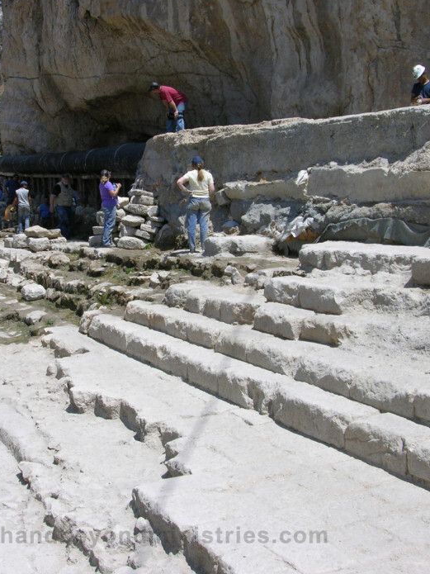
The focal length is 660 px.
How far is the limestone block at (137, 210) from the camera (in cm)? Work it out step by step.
Edges: (124, 208), (148, 212)
True size: about 34.8 cm
Size in the image = sqrt((148 - 124)^2 + (212 - 208)^2) = 24 px
Depth = focal length * true size / size in the image = 660 * 34.8 / 24 = 957.0 cm
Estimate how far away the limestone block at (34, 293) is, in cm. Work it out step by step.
Edges: (20, 291), (46, 291)
True size: about 33.2 cm
Size in the image = 46 - 20 = 26 px
Depth = focal length * true size / size in the image = 660 * 33.2 / 26 = 842.8 cm
